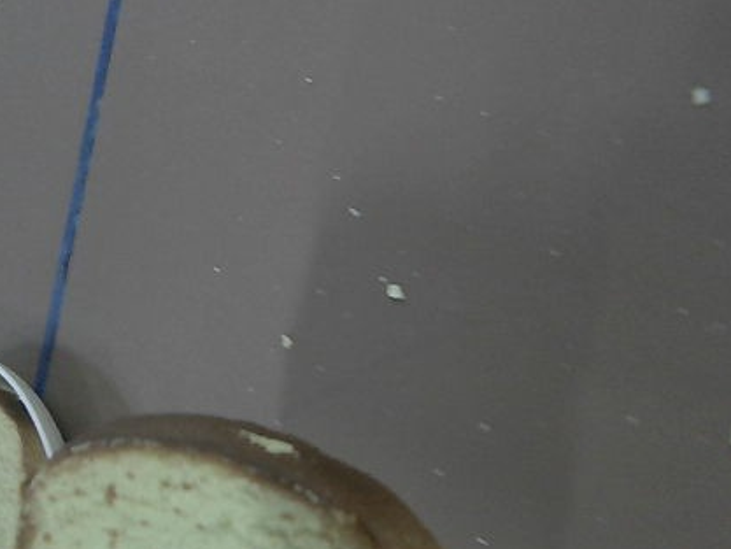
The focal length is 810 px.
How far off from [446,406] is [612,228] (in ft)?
0.290

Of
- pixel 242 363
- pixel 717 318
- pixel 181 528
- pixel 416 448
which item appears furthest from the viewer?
pixel 242 363

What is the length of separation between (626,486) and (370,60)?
0.189 meters

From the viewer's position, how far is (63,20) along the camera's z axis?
0.447m

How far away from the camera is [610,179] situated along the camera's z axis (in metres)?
0.282

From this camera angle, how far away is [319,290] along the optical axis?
343 millimetres

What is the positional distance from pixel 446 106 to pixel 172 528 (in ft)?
0.698

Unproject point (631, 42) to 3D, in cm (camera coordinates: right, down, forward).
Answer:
(9.0, -7.8, 28.1)

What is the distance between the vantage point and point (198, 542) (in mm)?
147

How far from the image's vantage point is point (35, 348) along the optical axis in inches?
17.45

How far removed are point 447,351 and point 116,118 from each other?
0.738ft

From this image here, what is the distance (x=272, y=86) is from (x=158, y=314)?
124 mm

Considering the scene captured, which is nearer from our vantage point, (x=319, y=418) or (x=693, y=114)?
(x=693, y=114)

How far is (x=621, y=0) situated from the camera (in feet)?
0.930

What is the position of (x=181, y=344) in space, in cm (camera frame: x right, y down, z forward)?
(-8.8, 3.4, 38.3)

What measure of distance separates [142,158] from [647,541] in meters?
0.285

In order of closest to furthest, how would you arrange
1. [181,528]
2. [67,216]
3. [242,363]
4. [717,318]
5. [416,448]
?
1. [181,528]
2. [717,318]
3. [416,448]
4. [242,363]
5. [67,216]

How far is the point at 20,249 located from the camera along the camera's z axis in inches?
17.96

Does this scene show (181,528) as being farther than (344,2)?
No

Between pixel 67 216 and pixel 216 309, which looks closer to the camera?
pixel 216 309

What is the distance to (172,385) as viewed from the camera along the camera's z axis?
15.16 inches

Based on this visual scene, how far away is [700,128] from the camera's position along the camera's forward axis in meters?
0.268

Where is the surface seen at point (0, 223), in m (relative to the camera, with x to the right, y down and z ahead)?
(-0.218, -0.030, 0.468)
